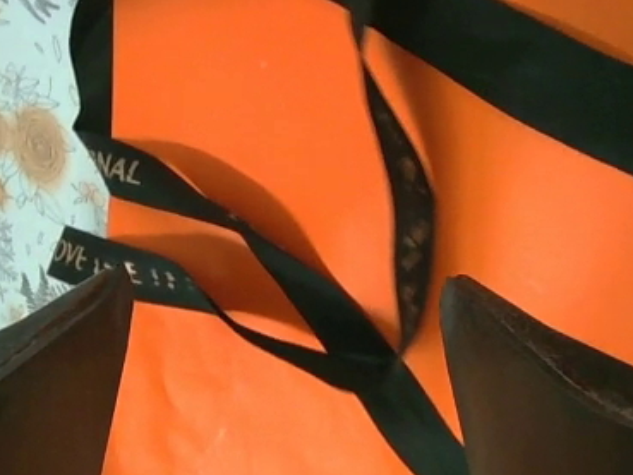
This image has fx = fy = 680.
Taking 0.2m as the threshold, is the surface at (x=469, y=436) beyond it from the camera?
Nope

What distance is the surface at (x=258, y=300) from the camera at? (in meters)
0.276m

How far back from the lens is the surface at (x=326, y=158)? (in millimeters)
239mm

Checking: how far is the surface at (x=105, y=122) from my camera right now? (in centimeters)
29.9cm

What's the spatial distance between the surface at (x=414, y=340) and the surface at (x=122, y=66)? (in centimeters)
16.3cm

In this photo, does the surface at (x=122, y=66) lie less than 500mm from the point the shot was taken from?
Yep

